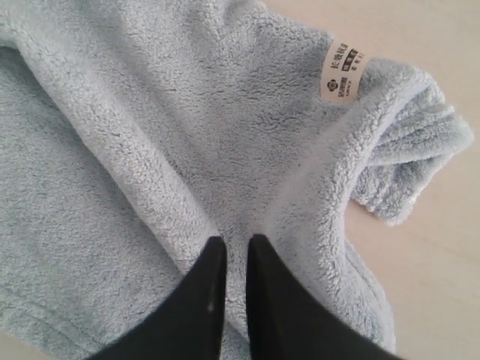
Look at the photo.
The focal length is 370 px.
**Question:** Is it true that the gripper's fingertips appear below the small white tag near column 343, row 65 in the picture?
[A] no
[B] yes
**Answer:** [B]

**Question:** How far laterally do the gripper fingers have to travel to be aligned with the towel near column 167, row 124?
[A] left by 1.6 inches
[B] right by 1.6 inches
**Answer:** [A]

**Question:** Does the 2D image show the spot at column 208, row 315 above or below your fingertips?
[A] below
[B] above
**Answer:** [A]

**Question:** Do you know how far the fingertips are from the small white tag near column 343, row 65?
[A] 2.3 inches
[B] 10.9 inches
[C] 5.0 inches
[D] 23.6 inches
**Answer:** [C]

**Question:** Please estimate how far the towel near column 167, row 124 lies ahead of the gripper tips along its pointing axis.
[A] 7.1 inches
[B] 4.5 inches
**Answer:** [B]

